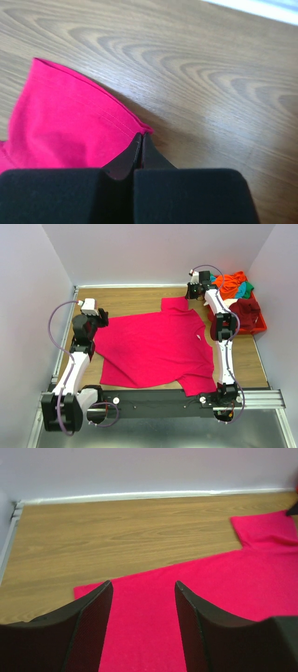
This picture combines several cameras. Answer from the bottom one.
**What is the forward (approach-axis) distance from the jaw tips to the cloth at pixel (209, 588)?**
That'd be 13 cm.

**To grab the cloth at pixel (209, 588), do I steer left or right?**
Going by the photo, right.

